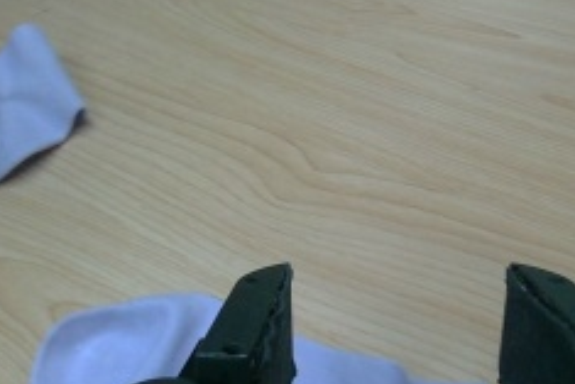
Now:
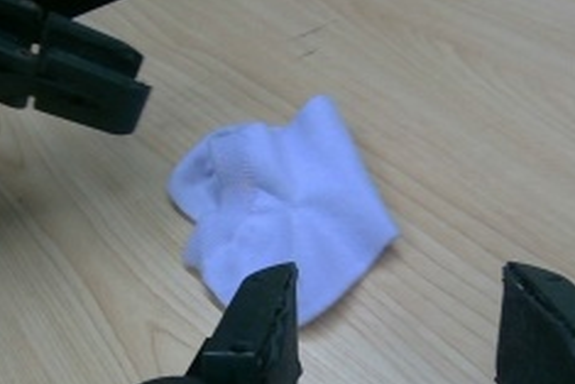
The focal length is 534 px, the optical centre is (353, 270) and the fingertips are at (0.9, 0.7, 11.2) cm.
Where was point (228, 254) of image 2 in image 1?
out of view
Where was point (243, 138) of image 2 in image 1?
out of view
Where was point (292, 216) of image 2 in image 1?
[1, 108]
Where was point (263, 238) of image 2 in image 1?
out of view
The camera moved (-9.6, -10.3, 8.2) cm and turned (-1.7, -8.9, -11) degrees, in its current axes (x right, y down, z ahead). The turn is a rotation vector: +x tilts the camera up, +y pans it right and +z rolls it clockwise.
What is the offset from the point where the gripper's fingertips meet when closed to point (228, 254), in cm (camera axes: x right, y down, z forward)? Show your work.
In image 1: out of view, so can't triangulate
Depth by eye ≈ 21.9 cm
Right of the camera = (x - centre x) · depth / focal length = (228 - 353) · 21.9 / 534 = -5.1 cm
Down from the camera = (y - centre y) · depth / focal length = (254 - 270) · 21.9 / 534 = -0.7 cm
From the fingertips = (right, down, depth) - fingertips = (-5.1, -0.7, 21.9) - (0.9, 0.7, 11.2) = (-6.0, -1.4, 10.7) cm
Between the fingers? no
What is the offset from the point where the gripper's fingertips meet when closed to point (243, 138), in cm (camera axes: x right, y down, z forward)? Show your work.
In image 1: out of view, so can't triangulate
Depth by eye ≈ 23.2 cm
Right of the camera = (x - centre x) · depth / focal length = (243 - 353) · 23.2 / 534 = -4.8 cm
Down from the camera = (y - centre y) · depth / focal length = (138 - 270) · 23.2 / 534 = -5.7 cm
From the fingertips = (right, down, depth) - fingertips = (-4.8, -5.7, 23.2) - (0.9, 0.7, 11.2) = (-5.7, -6.4, 12.0) cm
Between the fingers? no
